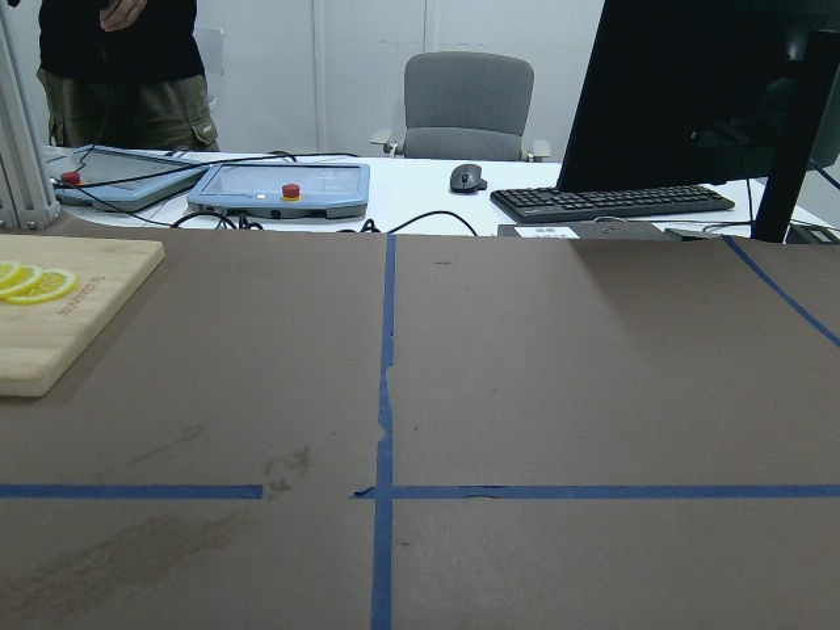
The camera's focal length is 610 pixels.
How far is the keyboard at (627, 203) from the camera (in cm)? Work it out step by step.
True size: about 44.5 cm
Opposite edges: (499, 206), (733, 202)
Size in pixels = sqrt((733 - 499)^2 + (206 - 202)^2) = 234 px
Depth = focal length * true size / size in pixels = 610 * 44.5 / 234 = 116.0 cm
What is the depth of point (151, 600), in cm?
29.2
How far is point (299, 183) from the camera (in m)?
1.079
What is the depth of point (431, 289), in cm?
58.9
